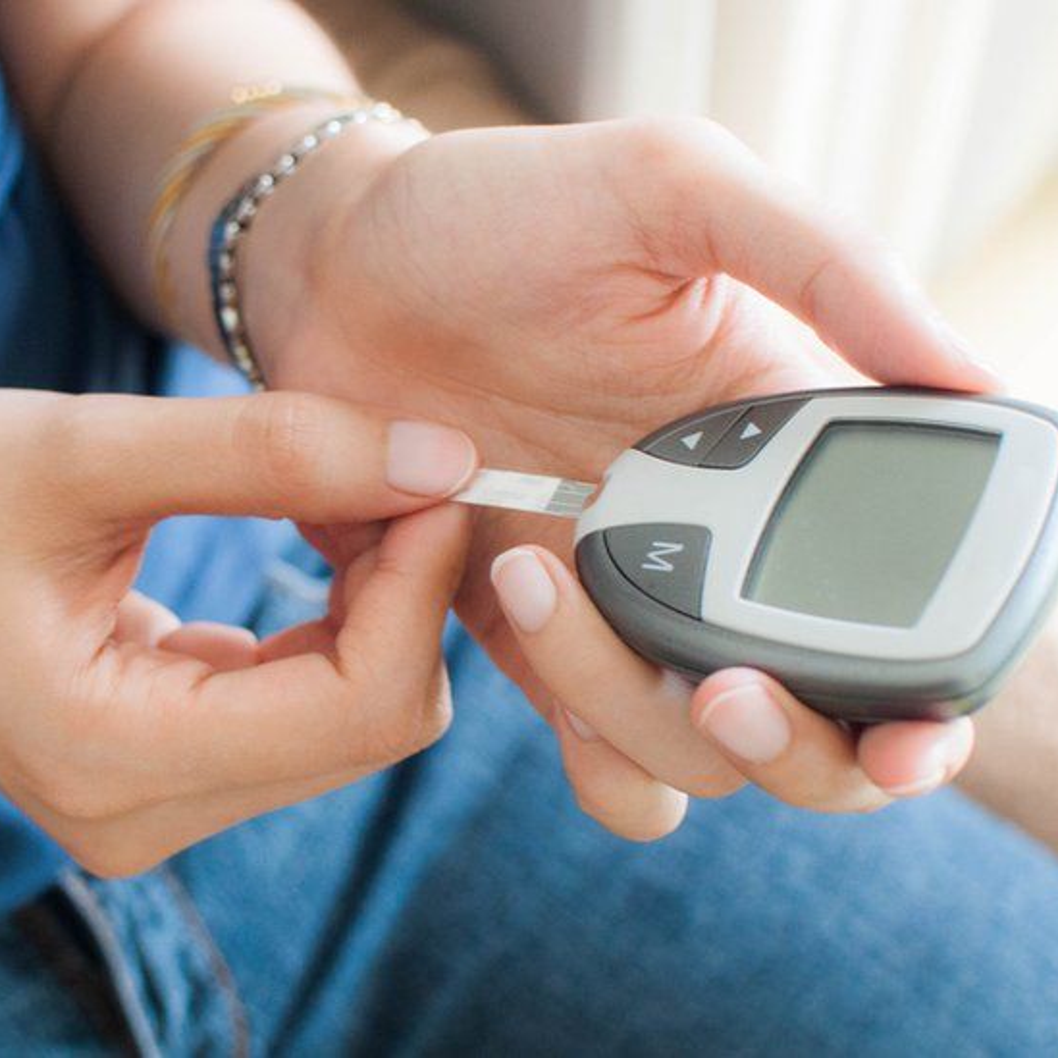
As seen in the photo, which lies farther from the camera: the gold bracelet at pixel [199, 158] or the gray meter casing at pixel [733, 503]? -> the gold bracelet
